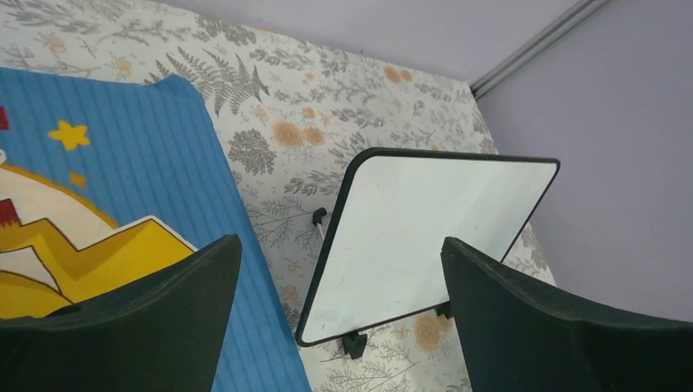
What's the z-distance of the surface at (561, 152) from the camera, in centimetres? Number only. 72.2
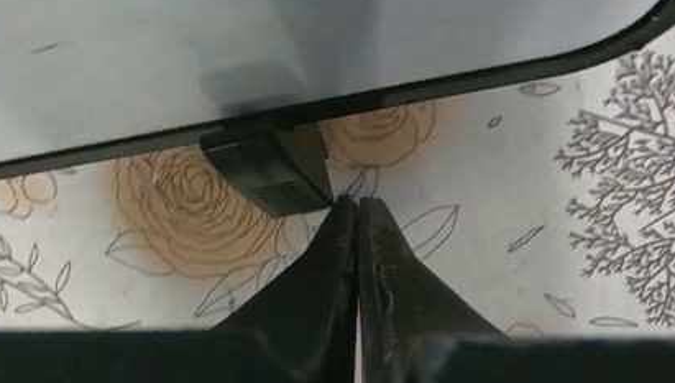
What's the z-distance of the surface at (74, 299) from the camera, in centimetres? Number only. 16.9
